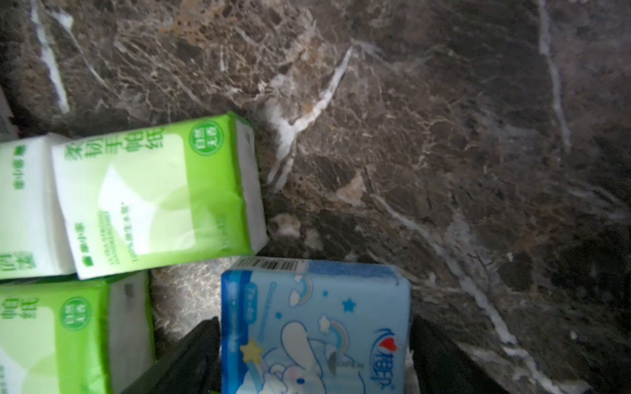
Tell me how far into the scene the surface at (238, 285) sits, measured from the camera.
About 0.080 m from the camera.
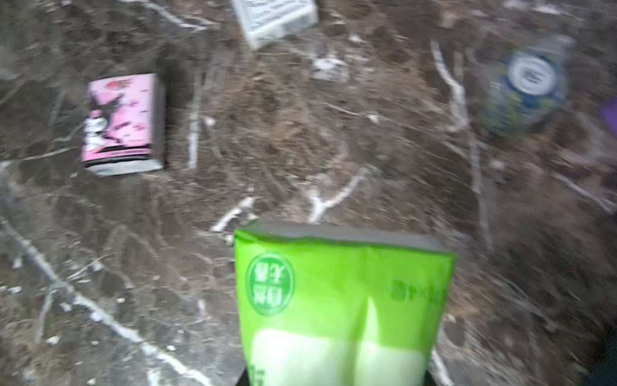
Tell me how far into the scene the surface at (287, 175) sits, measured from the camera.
About 0.272 m from the camera.
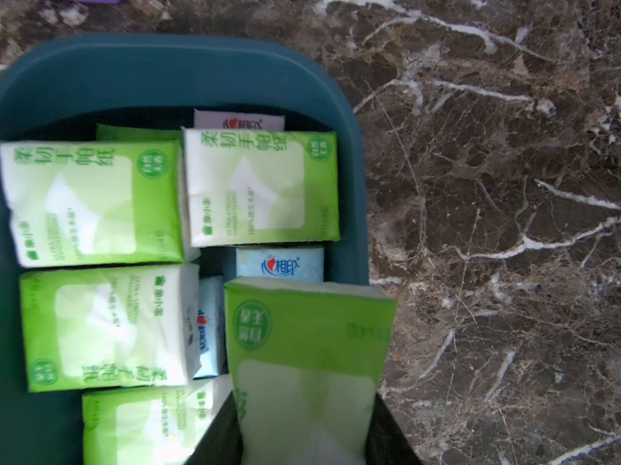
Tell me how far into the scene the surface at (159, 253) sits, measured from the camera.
About 0.112 m from the camera.
